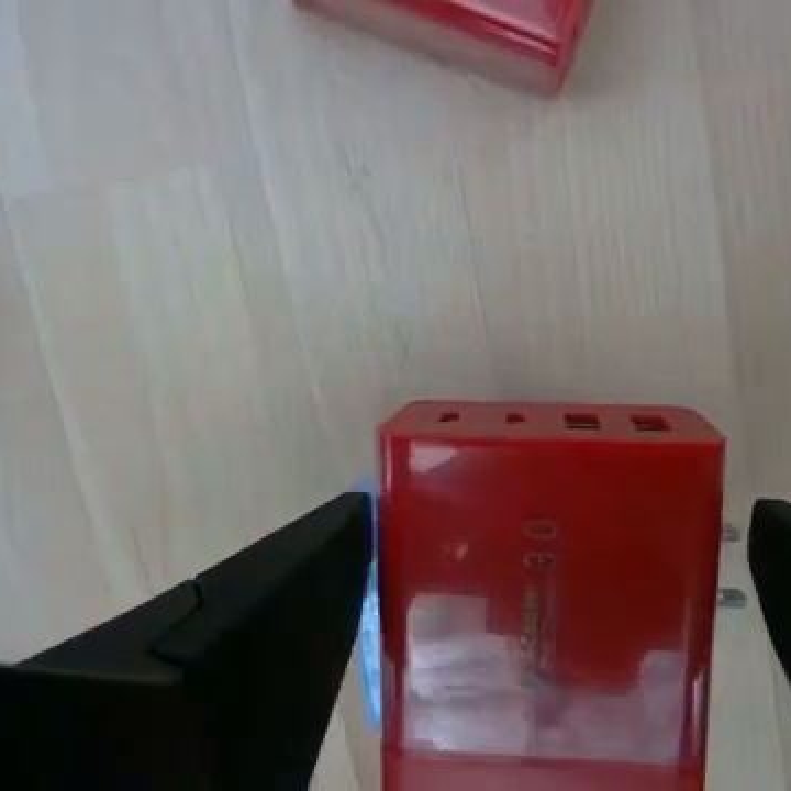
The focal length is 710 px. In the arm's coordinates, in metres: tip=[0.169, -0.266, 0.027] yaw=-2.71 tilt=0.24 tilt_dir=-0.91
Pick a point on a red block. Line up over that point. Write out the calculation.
Red block: pixel (550, 583)
Where the gripper would land: (558, 526)
Gap right in the picture: about -0.002 m
Gap up in the picture: about -0.002 m
Picture right, in the arm's axes = (cos(yaw), sin(yaw)) = (cos(-2.71), sin(-2.71)) = (-0.908, -0.418)
Picture up, in the arm's axes = (-sin(yaw), cos(yaw)) = (0.418, -0.908)
Move = gap right * picture right + gap up * picture up = -0.002 * (-0.908, -0.418) + (-0.002) * (0.418, -0.908) = (0.001, 0.003) m
Target = tip + move = (0.169, -0.266) + (0.001, 0.003) = (0.170, -0.263) m
Distance to move = sqrt(0.001^2 + 0.003^2) = 0.003 m
Lined up before moving (within 0.02 m)? 0.003 < 0.02, so yes
